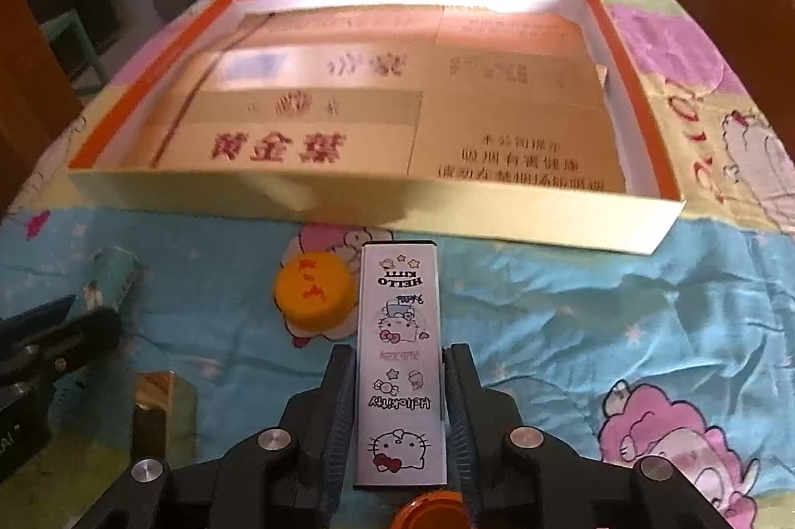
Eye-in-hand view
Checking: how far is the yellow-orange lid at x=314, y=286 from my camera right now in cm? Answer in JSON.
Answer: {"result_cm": 15}
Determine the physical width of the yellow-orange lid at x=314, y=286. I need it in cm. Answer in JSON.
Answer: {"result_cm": 3}
